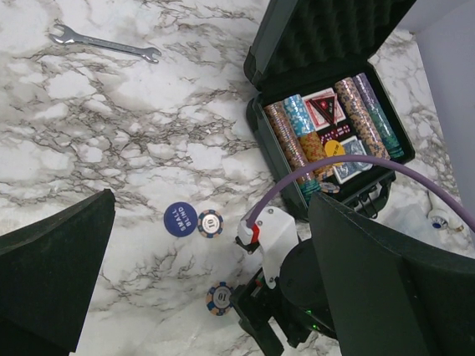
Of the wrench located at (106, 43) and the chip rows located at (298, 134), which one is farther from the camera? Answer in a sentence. As for the chip rows located at (298, 134) and the wrench located at (106, 43), the farther away is the chip rows.
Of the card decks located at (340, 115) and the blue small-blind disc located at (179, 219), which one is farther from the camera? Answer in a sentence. As for the blue small-blind disc located at (179, 219) and the card decks located at (340, 115), the farther away is the card decks.
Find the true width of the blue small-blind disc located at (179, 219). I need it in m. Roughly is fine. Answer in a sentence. The blue small-blind disc located at (179, 219) is approximately 0.05 metres in width.
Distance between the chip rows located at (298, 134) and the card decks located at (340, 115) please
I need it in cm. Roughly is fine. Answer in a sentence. The estimated distance from the card decks located at (340, 115) to the chip rows located at (298, 134) is 13 centimetres.
